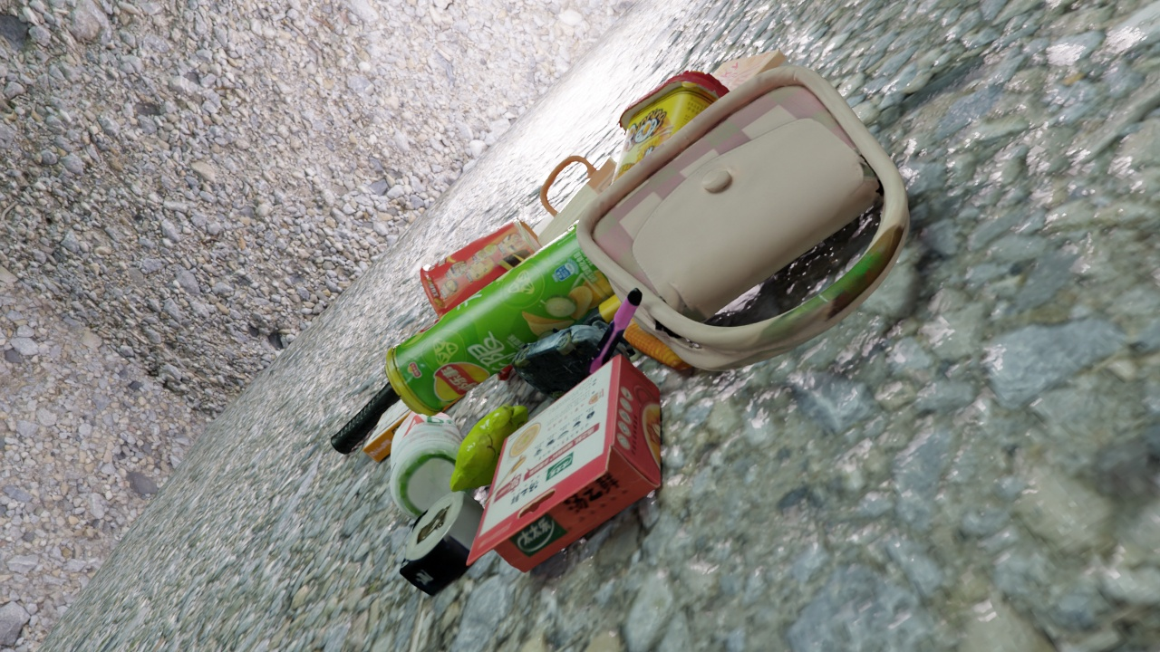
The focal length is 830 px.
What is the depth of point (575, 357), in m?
0.630
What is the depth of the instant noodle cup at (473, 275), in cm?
81.5
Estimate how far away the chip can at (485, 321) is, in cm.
70.5
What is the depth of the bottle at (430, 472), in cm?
74.1
